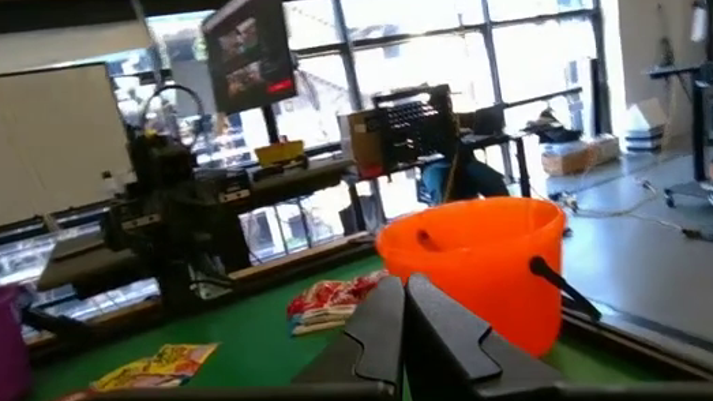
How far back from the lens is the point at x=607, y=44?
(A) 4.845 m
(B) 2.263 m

A

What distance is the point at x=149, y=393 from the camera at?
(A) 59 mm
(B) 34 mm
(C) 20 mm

B

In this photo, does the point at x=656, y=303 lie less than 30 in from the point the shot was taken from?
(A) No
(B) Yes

A

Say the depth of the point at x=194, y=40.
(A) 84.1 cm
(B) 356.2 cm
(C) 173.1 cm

B

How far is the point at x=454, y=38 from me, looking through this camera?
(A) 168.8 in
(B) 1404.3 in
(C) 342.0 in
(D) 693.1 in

A

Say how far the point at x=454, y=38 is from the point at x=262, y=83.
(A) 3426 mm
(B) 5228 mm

A

